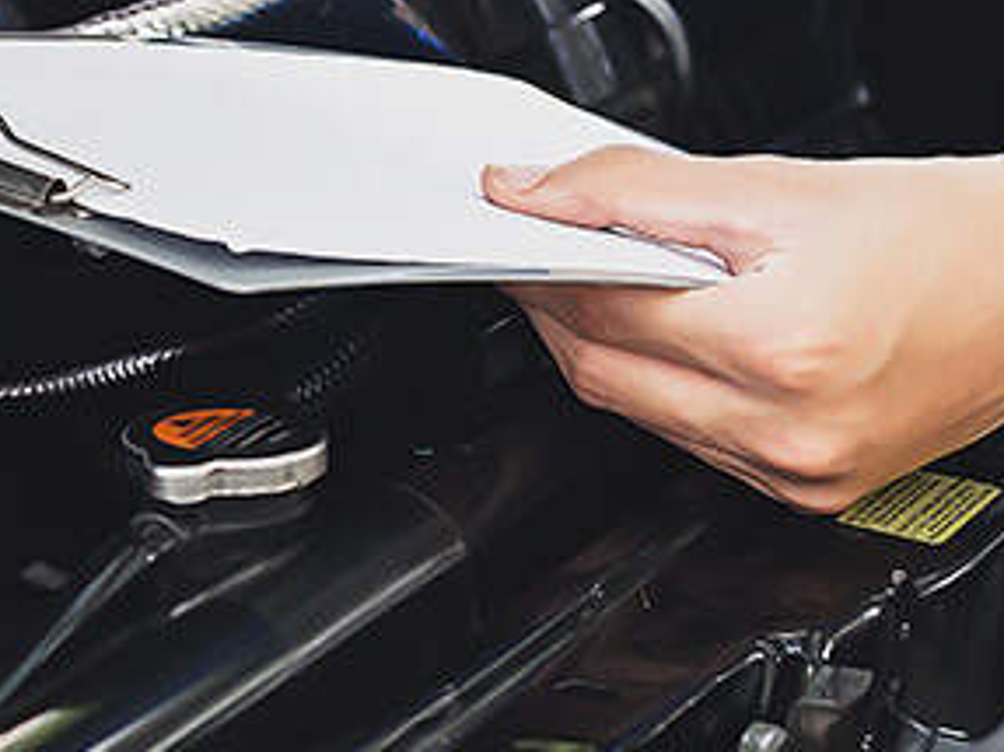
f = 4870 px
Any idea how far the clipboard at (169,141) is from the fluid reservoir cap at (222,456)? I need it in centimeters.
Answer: ~8.0 cm.
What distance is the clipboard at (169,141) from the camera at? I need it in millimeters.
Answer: ~1233 mm.
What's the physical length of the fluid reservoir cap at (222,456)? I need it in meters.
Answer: ~0.051 m.
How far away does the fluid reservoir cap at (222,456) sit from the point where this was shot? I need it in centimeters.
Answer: ~121.9 cm.
